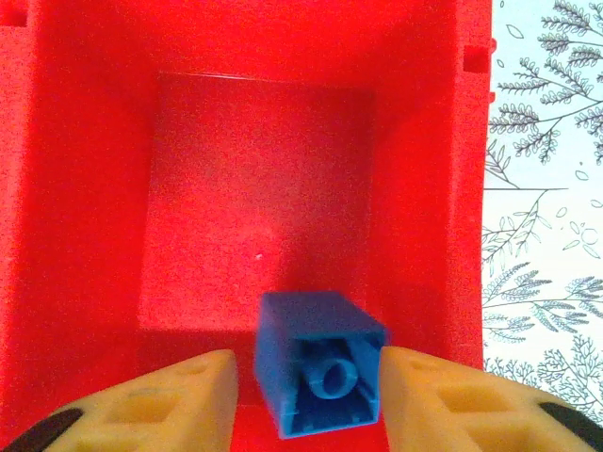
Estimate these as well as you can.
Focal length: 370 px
distance between the spot at (x=355, y=62) and the red tray at pixel (x=85, y=188) = 106 mm
distance between the spot at (x=562, y=92) and the spot at (x=150, y=17) = 185 mm
distance between the spot at (x=117, y=192) and the spot at (x=168, y=146) = 39 mm
distance between the spot at (x=285, y=419) and the spot at (x=461, y=138) = 89 mm
